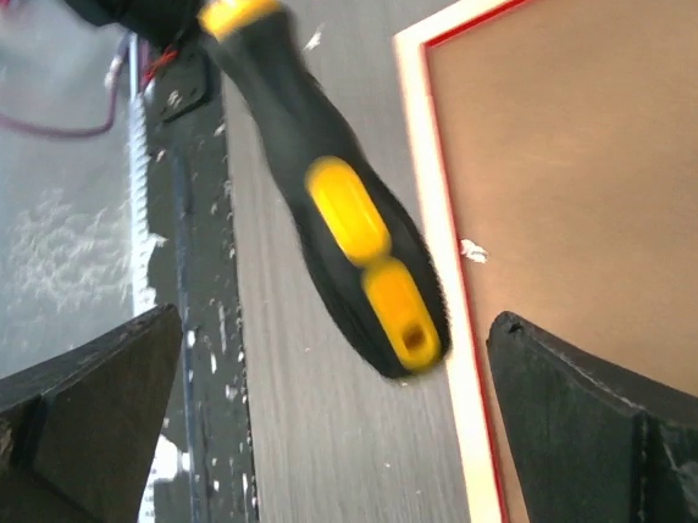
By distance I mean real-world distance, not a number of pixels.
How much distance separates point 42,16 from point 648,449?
0.851 metres

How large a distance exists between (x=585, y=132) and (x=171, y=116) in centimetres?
36.2

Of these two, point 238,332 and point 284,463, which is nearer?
point 284,463

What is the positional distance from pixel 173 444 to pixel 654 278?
35.3cm

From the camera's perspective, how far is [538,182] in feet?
0.928

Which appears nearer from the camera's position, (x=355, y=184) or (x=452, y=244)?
(x=355, y=184)

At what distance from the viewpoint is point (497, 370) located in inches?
5.60

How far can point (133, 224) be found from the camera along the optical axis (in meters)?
0.493

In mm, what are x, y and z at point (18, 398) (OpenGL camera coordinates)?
(-53, -22, -83)

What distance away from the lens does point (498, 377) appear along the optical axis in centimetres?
14.2

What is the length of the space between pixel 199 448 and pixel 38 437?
346 millimetres

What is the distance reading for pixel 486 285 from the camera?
0.289 m

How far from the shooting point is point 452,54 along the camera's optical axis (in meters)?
0.326

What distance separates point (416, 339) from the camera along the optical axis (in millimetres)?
125

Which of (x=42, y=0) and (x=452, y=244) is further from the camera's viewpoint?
(x=42, y=0)

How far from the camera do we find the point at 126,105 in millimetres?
539

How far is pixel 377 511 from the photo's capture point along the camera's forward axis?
313 millimetres

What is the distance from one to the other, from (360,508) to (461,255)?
165 mm

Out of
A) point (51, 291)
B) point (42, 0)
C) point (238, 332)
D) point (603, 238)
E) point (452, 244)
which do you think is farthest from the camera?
point (42, 0)

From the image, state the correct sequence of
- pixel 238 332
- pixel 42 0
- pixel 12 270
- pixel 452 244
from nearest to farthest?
1. pixel 452 244
2. pixel 238 332
3. pixel 12 270
4. pixel 42 0

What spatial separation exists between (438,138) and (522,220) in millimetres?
72

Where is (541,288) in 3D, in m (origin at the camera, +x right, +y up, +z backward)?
(0.099, -0.014, -0.273)

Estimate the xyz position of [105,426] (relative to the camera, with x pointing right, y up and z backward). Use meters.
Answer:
(-0.048, -0.033, -0.104)
